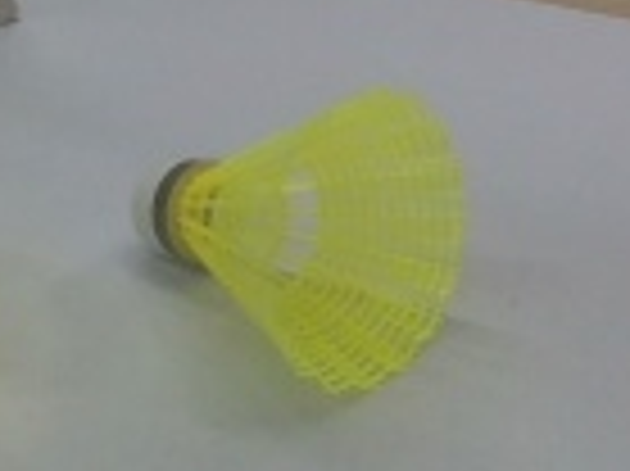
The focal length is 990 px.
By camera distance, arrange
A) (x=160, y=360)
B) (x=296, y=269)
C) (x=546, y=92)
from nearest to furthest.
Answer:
(x=160, y=360), (x=296, y=269), (x=546, y=92)

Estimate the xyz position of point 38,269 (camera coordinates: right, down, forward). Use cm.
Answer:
(-7.3, 0.9, 25.3)

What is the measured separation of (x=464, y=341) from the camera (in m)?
0.237

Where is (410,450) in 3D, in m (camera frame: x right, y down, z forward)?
(0.019, 0.044, 0.205)

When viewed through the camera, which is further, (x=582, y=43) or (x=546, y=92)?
(x=582, y=43)

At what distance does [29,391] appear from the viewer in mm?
212

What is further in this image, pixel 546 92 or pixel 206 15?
pixel 206 15

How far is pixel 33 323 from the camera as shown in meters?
0.233

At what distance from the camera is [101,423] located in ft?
0.672

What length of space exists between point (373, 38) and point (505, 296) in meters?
0.186

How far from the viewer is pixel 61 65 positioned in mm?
375

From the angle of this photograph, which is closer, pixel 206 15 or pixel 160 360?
pixel 160 360

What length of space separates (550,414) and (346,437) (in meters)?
0.045

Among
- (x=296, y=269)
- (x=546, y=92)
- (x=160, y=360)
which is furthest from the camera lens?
(x=546, y=92)

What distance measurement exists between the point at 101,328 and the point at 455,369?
8.3cm

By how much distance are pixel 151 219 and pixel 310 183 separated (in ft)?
0.134

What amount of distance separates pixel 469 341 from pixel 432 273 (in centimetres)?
1.8

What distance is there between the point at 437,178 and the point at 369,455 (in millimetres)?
68

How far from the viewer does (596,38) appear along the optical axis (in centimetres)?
41.8

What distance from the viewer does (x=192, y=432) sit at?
205 millimetres

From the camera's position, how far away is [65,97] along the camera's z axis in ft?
1.147

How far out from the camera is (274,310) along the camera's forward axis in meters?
0.224

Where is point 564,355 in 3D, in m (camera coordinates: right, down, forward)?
(0.056, 0.027, 0.235)
